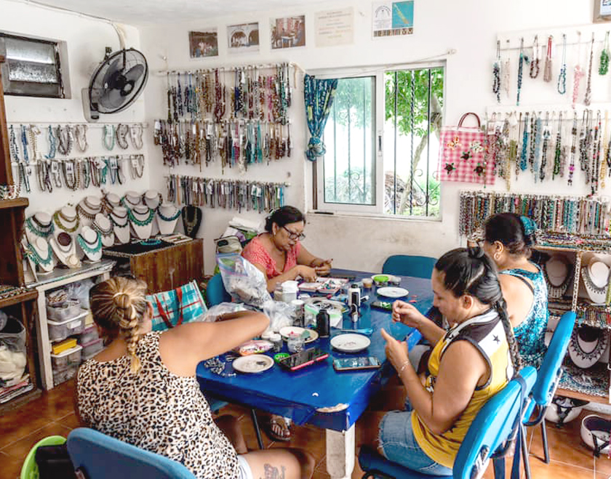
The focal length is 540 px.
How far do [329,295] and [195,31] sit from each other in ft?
9.08

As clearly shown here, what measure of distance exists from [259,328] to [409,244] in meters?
2.18

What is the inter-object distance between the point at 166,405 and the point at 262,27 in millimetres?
3404

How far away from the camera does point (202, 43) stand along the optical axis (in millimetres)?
4488

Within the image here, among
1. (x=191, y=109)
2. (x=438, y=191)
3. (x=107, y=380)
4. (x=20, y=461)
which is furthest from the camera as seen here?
(x=191, y=109)

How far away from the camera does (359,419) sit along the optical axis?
87.3 inches

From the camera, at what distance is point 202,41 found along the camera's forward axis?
4484mm

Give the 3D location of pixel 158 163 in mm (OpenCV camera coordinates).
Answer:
(-1324, -683, 4891)

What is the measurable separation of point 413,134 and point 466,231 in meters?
0.82

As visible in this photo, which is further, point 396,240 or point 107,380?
point 396,240

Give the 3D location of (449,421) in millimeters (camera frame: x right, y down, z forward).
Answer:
(450, 572, 1697)

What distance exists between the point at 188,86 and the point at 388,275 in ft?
8.13

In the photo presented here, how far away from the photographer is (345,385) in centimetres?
191

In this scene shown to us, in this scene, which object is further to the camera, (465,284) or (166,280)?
(166,280)

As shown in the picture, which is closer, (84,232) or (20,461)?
(20,461)

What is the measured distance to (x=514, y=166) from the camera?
3.50 metres

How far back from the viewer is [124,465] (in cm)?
136

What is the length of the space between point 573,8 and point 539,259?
1.49 metres

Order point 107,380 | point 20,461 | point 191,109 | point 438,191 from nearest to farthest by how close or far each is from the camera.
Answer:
point 107,380 → point 20,461 → point 438,191 → point 191,109

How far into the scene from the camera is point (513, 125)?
3453mm

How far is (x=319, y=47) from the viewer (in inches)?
158

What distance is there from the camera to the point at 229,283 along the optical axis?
274 centimetres

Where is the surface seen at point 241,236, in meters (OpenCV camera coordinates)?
(-0.53, -0.02, 4.42)
